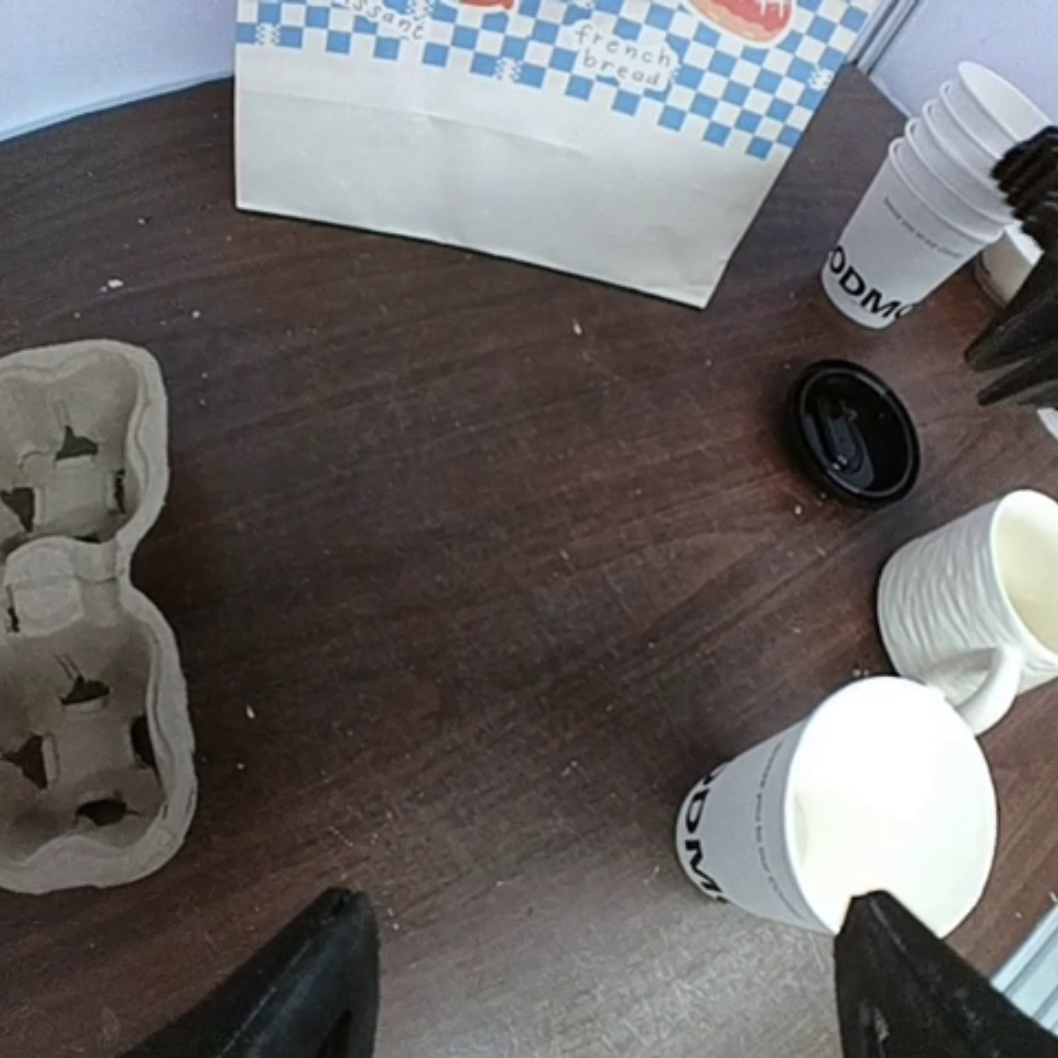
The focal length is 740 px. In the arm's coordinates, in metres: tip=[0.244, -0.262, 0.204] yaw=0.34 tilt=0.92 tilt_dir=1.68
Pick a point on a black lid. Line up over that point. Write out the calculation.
Black lid: pixel (854, 435)
Spot straight below the gripper: (458, 903)
Offset right in the picture ≈ 0.204 m
Offset up in the picture ≈ 0.251 m
Picture right, in the arm's axes = (cos(yaw), sin(yaw)) = (cos(0.34), sin(0.34)) = (0.943, 0.333)
Picture up, in the arm's axes = (-sin(yaw), cos(yaw)) = (-0.333, 0.943)
Move = offset right * picture right + offset up * picture up = 0.204 * (0.943, 0.333) + 0.251 * (-0.333, 0.943) = (0.109, 0.305) m
Target = tip + move = (0.244, -0.262) + (0.109, 0.305) = (0.353, 0.043) m
Distance to move = sqrt(0.109^2 + 0.305^2) = 0.324 m
Lined up already (within 0.02 m)? 0.324 >= 0.02, so no
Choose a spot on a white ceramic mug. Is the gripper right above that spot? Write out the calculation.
White ceramic mug: pixel (990, 605)
Spot straight below the gripper: (458, 903)
Offset right in the picture ≈ 0.213 m
Offset up in the picture ≈ 0.120 m
Picture right, in the arm's axes = (cos(yaw), sin(yaw)) = (cos(0.34), sin(0.34)) = (0.943, 0.333)
Picture up, in the arm's axes = (-sin(yaw), cos(yaw)) = (-0.333, 0.943)
Move = offset right * picture right + offset up * picture up = 0.213 * (0.943, 0.333) + 0.120 * (-0.333, 0.943) = (0.161, 0.184) m
Target = tip + move = (0.244, -0.262) + (0.161, 0.184) = (0.405, -0.078) m
Distance to move = sqrt(0.161^2 + 0.184^2) = 0.244 m
Lined up (within 0.02 m)? 0.244 >= 0.02, so no
